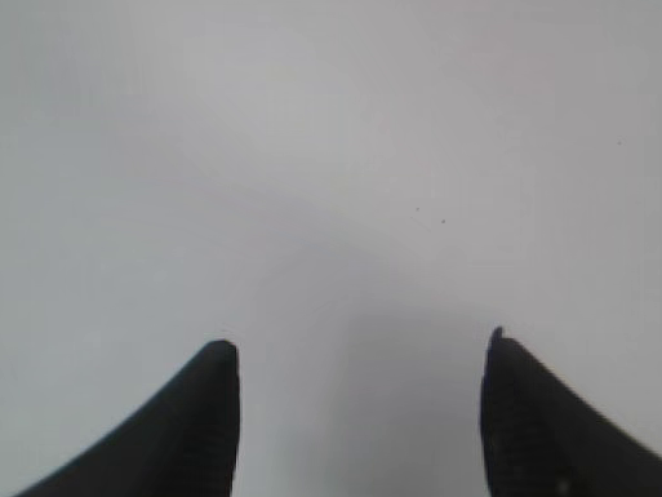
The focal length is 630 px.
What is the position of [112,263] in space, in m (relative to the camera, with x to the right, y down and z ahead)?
(-0.112, 0.008, 0.331)

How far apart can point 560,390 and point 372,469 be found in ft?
0.871

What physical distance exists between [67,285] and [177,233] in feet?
0.203

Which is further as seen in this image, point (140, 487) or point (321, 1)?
point (321, 1)

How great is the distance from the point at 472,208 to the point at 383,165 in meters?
0.052

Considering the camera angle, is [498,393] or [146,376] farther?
[146,376]

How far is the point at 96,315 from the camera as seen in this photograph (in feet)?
1.096

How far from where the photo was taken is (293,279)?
33.3cm

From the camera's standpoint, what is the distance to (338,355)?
0.338 m

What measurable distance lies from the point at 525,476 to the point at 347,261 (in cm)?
23.8

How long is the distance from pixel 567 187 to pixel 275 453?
0.207 m

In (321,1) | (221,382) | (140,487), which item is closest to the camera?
(140,487)

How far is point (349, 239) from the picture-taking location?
0.331m

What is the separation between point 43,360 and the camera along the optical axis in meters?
0.337

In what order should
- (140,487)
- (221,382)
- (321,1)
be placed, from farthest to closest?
(321,1), (221,382), (140,487)

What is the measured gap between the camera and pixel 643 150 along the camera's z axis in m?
0.326

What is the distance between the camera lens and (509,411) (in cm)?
10.3

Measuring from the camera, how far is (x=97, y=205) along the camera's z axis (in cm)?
32.8

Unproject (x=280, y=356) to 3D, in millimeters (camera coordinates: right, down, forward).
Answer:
(-26, 57, 338)

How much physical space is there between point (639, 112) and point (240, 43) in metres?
0.208

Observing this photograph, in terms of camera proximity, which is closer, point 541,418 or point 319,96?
point 541,418

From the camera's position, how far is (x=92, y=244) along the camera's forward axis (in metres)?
0.330

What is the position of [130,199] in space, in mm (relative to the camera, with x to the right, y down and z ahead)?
(-102, -25, 327)
